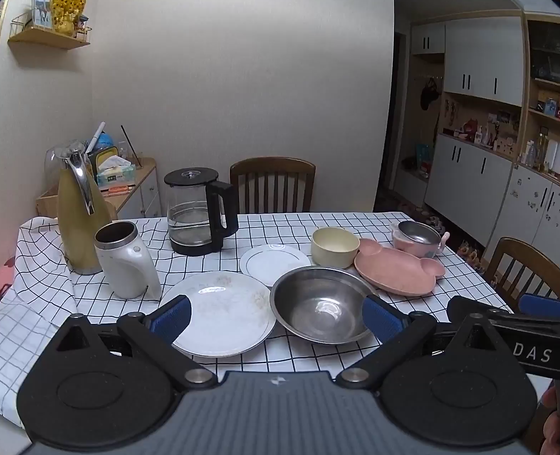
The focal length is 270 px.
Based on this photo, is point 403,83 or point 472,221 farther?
point 403,83

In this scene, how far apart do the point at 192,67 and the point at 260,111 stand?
41.7 cm

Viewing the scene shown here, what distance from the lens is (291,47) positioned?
1122mm

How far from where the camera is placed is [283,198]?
1.484 meters

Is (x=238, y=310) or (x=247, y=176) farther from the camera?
(x=247, y=176)

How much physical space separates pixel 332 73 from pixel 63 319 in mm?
1470

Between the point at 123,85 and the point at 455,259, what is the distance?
5.150 ft

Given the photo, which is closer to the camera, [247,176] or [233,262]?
[233,262]

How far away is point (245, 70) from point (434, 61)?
2608mm

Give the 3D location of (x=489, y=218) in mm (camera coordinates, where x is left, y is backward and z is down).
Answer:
(-1798, -1768, -91)

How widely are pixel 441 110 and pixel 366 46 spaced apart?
1.613 meters

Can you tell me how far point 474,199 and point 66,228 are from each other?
8.805ft

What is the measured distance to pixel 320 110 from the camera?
1.302 metres

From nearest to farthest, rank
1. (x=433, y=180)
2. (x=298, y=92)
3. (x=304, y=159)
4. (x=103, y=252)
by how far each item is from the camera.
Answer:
1. (x=103, y=252)
2. (x=298, y=92)
3. (x=304, y=159)
4. (x=433, y=180)

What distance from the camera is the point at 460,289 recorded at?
0.523 m

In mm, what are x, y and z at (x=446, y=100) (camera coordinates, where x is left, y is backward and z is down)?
(-1745, -2155, -1331)

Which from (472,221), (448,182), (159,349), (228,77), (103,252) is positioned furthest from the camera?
(448,182)

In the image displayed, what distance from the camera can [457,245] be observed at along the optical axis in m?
2.159

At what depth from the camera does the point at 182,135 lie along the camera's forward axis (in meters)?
1.226

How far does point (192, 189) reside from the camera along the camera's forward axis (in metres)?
0.539

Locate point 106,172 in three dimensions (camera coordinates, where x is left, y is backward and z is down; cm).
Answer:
(67.6, -86.4, -21.8)

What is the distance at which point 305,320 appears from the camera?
450 mm

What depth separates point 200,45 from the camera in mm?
1034
